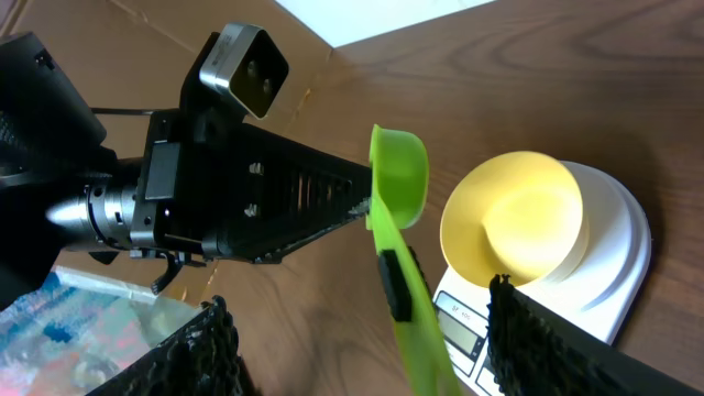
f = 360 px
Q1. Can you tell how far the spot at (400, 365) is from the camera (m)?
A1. about 0.401 m

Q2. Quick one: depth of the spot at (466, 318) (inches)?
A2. about 13.5 in

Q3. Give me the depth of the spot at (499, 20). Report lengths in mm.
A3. about 521 mm

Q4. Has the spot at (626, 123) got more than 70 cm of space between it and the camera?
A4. no

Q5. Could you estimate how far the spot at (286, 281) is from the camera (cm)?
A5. about 67.1 cm

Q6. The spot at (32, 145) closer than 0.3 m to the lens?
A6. yes

